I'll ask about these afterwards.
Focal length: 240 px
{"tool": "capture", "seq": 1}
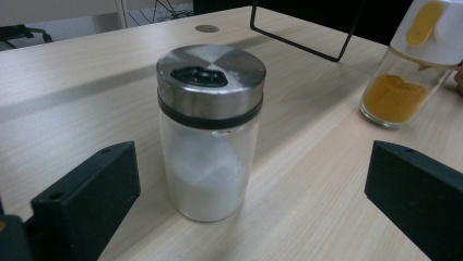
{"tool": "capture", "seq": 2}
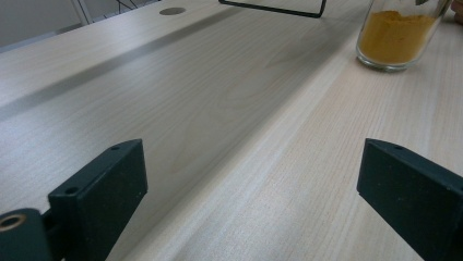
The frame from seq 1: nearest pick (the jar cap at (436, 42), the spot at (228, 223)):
The spot at (228, 223).
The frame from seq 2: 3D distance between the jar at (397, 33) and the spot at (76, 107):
33.8 centimeters.
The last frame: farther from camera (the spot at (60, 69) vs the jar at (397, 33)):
The spot at (60, 69).
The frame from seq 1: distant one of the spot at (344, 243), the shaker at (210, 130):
The spot at (344, 243).
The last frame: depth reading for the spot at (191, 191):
16.3 centimeters.
